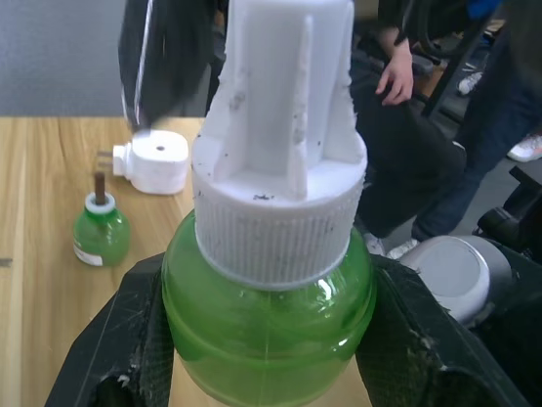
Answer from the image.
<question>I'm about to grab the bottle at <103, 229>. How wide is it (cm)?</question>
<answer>3.8 cm</answer>
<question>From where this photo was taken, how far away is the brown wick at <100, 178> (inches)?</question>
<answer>10.8 in</answer>
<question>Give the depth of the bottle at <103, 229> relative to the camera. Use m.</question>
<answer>0.296 m</answer>
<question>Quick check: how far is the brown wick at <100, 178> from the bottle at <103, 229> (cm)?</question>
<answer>4.2 cm</answer>
